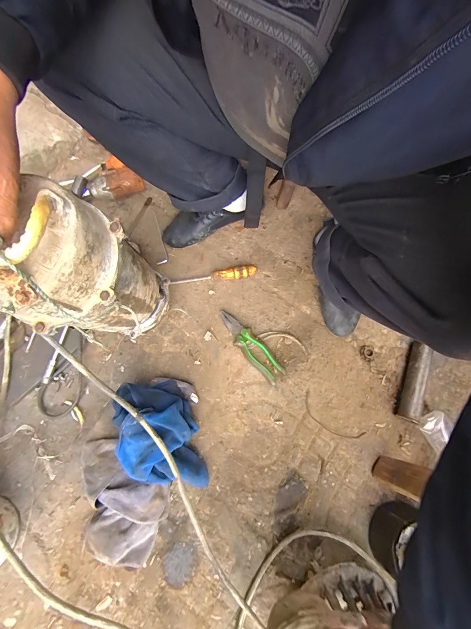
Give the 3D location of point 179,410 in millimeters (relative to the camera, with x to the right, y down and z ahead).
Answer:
(-101, 174, 519)

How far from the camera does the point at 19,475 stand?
1.848 ft

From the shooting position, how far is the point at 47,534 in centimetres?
53.8

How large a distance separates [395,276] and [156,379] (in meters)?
0.469

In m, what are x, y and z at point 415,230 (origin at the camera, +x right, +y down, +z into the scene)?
(0.193, -0.090, 0.309)

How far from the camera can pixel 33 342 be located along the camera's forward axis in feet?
2.044

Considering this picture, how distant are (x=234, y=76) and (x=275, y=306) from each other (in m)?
0.454

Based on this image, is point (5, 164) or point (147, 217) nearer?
point (5, 164)

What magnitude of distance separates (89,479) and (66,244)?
43.0cm

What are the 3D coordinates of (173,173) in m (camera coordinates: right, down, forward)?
(-0.114, -0.258, 0.527)

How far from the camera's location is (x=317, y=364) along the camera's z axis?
64.3 centimetres

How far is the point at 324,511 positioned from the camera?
0.556m

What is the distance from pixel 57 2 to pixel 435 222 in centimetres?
41.7

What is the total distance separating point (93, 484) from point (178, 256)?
49.8 centimetres

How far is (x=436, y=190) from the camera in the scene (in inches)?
11.99

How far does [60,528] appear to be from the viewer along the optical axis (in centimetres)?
54.0

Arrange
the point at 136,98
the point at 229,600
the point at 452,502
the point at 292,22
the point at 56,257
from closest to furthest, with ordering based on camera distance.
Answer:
the point at 452,502
the point at 292,22
the point at 56,257
the point at 136,98
the point at 229,600

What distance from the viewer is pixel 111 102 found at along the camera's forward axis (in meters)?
0.371

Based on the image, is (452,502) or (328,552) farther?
(328,552)

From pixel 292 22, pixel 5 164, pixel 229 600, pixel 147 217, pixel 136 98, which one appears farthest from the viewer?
pixel 147 217

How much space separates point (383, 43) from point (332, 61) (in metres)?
0.049

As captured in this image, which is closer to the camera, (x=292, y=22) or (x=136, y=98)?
(x=292, y=22)

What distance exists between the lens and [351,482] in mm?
577
